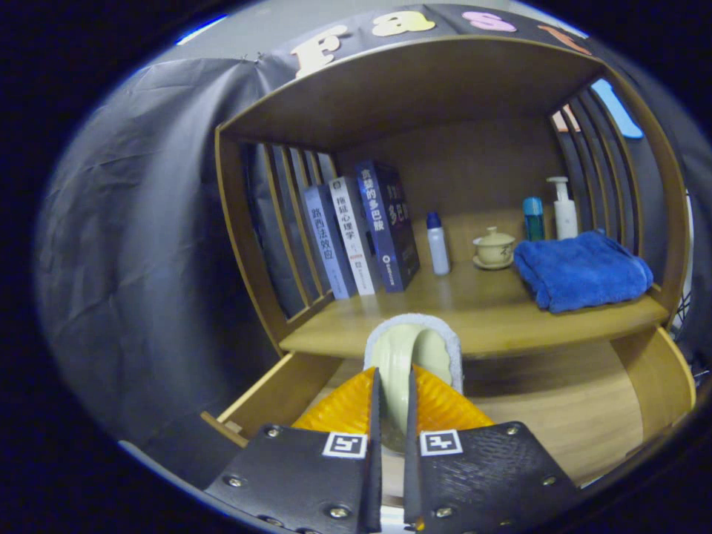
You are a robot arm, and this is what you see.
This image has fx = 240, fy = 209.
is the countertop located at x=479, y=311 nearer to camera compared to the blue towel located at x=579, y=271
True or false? false
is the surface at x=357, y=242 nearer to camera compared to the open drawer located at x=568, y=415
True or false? false
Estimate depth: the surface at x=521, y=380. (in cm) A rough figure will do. About 25 centimeters.
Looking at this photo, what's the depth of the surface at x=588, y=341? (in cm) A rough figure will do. Its depth is about 14 centimeters.
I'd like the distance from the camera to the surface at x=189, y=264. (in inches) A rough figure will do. The camera is 19 inches from the surface at x=189, y=264.
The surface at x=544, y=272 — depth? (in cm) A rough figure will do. 22 centimeters or so.
